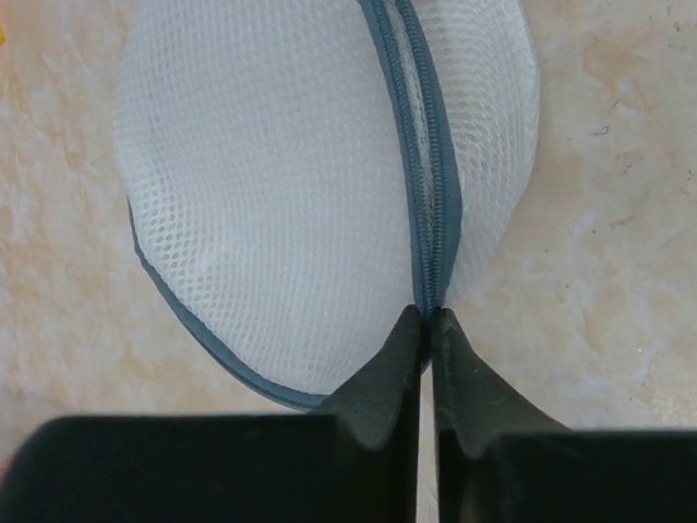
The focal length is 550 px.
Point (44,255) lies at roughly 17.4 inches from the camera.
Going straight from point (466,214) to point (379,272) covers 1.2 inches.
The real-world distance between point (323,321) and point (230,272) is approximately 1.6 inches.
The distance from the camera to point (321,82) is 6.3 inches.
The range from the camera to point (323,321) is 7.2 inches.
The depth at point (466,214) is 6.0 inches.
Point (379,272) appears at a camera distance of 6.5 inches.
